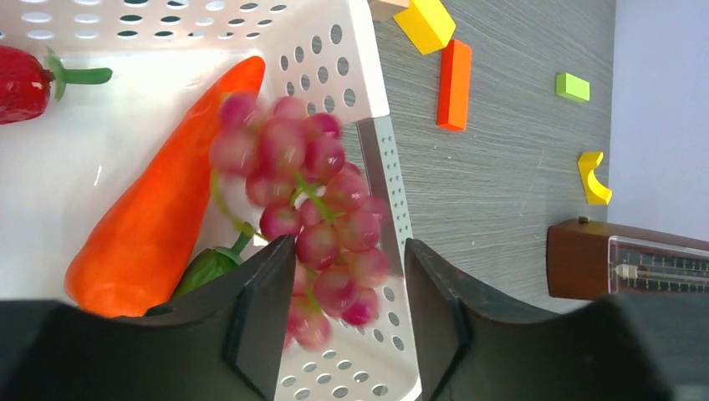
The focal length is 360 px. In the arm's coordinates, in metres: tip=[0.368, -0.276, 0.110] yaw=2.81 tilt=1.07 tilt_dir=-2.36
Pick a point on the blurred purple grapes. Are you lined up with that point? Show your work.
Blurred purple grapes: at (309, 191)
Going straight down, the gripper lands at: (346, 245)
Gap right in the picture: about -0.016 m
Gap up in the picture: about 0.022 m
Picture right, in the arm's axes = (cos(yaw), sin(yaw)) = (cos(2.81), sin(2.81)) = (-0.946, 0.326)
Picture up, in the arm's axes = (-sin(yaw), cos(yaw)) = (-0.326, -0.946)
Move = gap right * picture right + gap up * picture up = -0.016 * (-0.946, 0.326) + 0.022 * (-0.326, -0.946) = (0.008, -0.026) m
New position = tip + move = (0.368, -0.276) + (0.008, -0.026) = (0.376, -0.302) m
Length of the move = sqrt(0.008^2 + (-0.026)^2) = 0.027 m
Lined up (within 0.02 m)? 0.027 >= 0.02, so no
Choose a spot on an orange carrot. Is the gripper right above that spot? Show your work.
Orange carrot: at (160, 209)
Going straight down, the gripper lands at: (346, 245)
Gap right in the picture: about -0.059 m
Gap up in the picture: about 0.016 m
Picture right, in the arm's axes = (cos(yaw), sin(yaw)) = (cos(2.81), sin(2.81)) = (-0.946, 0.326)
Picture up, in the arm's axes = (-sin(yaw), cos(yaw)) = (-0.326, -0.946)
Move = gap right * picture right + gap up * picture up = -0.059 * (-0.946, 0.326) + 0.016 * (-0.326, -0.946) = (0.051, -0.034) m
New position = tip + move = (0.368, -0.276) + (0.051, -0.034) = (0.419, -0.310) m
Length of the move = sqrt(0.051^2 + (-0.034)^2) = 0.061 m
Lined up (within 0.02 m)? 0.061 >= 0.02, so no
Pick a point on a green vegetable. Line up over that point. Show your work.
Green vegetable: at (205, 266)
Going straight down, the gripper lands at: (346, 245)
Gap right in the picture: about -0.038 m
Gap up in the picture: about -0.012 m
Picture right, in the arm's axes = (cos(yaw), sin(yaw)) = (cos(2.81), sin(2.81)) = (-0.946, 0.326)
Picture up, in the arm's axes = (-sin(yaw), cos(yaw)) = (-0.326, -0.946)
Move = gap right * picture right + gap up * picture up = -0.038 * (-0.946, 0.326) + (-0.012) * (-0.326, -0.946) = (0.040, -0.001) m
New position = tip + move = (0.368, -0.276) + (0.040, -0.001) = (0.408, -0.277) m
Length of the move = sqrt(0.040^2 + (-0.001)^2) = 0.040 m
Lined up before the move (within 0.02 m)? 0.040 >= 0.02, so no
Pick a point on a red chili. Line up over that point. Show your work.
Red chili: at (21, 83)
Going straight down, the gripper lands at: (346, 245)
Gap right in the picture: about -0.106 m
Gap up in the picture: about 0.062 m
Picture right, in the arm's axes = (cos(yaw), sin(yaw)) = (cos(2.81), sin(2.81)) = (-0.946, 0.326)
Picture up, in the arm's axes = (-sin(yaw), cos(yaw)) = (-0.326, -0.946)
Move = gap right * picture right + gap up * picture up = -0.106 * (-0.946, 0.326) + 0.062 * (-0.326, -0.946) = (0.080, -0.093) m
New position = tip + move = (0.368, -0.276) + (0.080, -0.093) = (0.448, -0.369) m
Length of the move = sqrt(0.080^2 + (-0.093)^2) = 0.123 m
Lined up before the move (within 0.02 m)? 0.123 >= 0.02, so no
